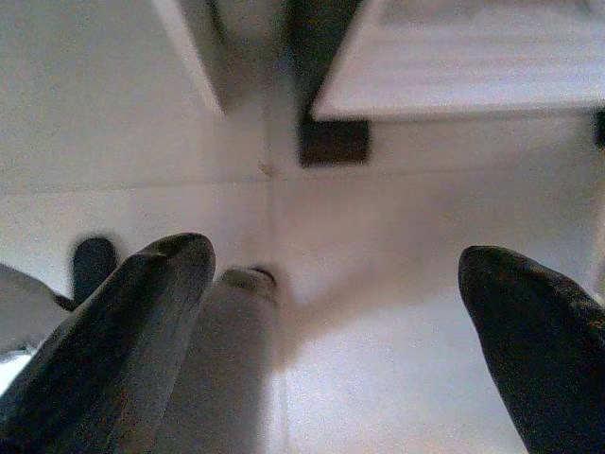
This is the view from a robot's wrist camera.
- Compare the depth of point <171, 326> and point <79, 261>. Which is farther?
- point <79, 261>
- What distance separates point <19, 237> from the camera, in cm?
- 57.0 cm
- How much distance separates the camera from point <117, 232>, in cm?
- 58.6 cm
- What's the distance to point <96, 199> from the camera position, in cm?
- 58.3 cm
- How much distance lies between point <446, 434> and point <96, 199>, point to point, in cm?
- 67.1 cm
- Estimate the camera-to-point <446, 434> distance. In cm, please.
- 62.4 cm
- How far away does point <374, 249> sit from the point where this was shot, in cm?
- 61.3 cm
